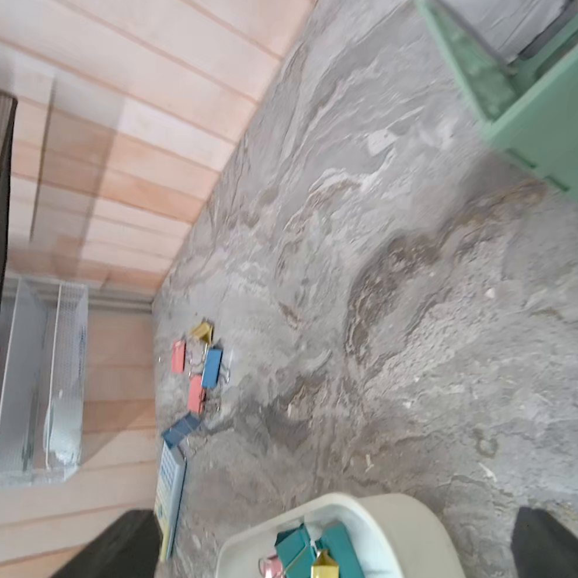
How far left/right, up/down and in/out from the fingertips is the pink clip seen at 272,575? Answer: About 6.1cm left, 27.4cm down and 15.3cm forward.
